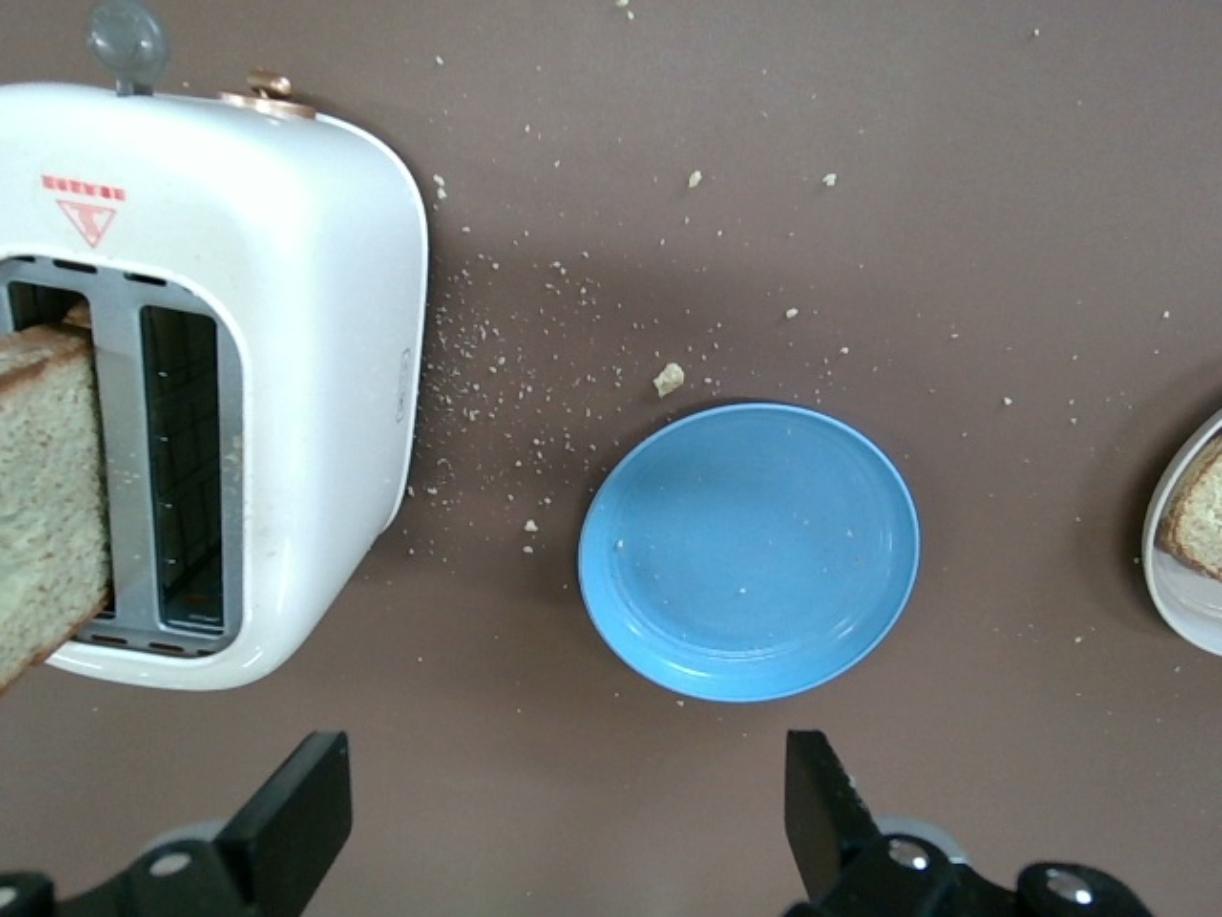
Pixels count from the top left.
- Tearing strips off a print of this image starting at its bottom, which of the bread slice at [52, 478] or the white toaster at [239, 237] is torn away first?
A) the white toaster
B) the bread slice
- B)
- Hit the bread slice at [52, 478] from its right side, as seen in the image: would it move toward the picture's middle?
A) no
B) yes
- A)
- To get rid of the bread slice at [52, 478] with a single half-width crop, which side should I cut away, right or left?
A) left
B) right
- A)
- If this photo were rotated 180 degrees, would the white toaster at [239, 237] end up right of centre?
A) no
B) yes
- B)
